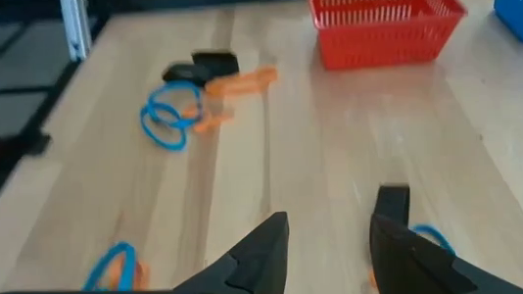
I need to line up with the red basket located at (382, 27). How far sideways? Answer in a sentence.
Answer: The TCP must translate sideways to align with the red basket located at (382, 27), by 70mm right.
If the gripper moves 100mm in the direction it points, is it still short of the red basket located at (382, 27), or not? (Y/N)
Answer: Y
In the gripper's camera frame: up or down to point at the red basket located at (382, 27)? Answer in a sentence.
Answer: The gripper, to aim squarely at the red basket located at (382, 27), must move in the image up.
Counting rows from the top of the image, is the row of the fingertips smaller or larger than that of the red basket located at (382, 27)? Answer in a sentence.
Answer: The row number is larger for the fingertips.
